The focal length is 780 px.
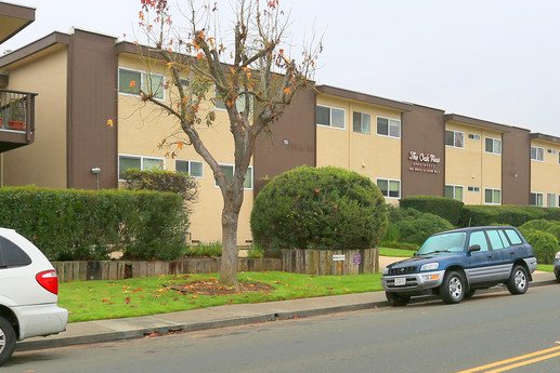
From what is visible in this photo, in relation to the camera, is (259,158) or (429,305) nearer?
(429,305)

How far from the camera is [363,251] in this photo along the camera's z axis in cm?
2081

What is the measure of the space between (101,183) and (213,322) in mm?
11829

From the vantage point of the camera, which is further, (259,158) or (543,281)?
(259,158)

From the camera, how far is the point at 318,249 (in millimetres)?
20355

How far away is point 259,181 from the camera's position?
28.9 metres

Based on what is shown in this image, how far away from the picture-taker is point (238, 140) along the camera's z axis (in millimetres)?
16005

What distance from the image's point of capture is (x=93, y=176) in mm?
23358

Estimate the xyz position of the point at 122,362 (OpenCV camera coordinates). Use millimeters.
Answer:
(-1855, 2080, 9212)

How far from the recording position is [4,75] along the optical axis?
26703mm

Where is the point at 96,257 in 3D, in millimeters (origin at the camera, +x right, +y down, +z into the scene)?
(-4028, 1573, 17061)

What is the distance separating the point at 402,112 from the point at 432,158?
3239 mm

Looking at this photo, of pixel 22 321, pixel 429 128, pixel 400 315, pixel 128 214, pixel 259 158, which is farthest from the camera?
pixel 429 128

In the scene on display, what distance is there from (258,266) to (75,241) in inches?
213

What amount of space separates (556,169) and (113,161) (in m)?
34.6

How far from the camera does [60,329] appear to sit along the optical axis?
31.4 feet

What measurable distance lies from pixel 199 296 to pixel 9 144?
1084cm

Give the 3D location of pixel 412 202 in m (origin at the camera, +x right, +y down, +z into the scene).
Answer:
(5.83, 0.70, 35.46)

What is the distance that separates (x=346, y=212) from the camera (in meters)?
19.7

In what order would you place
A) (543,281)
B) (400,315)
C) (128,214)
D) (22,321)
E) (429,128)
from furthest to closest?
(429,128) > (543,281) > (128,214) > (400,315) > (22,321)

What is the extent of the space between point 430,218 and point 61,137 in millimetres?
15118

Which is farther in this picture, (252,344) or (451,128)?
(451,128)

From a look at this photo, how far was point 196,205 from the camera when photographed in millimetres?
26420
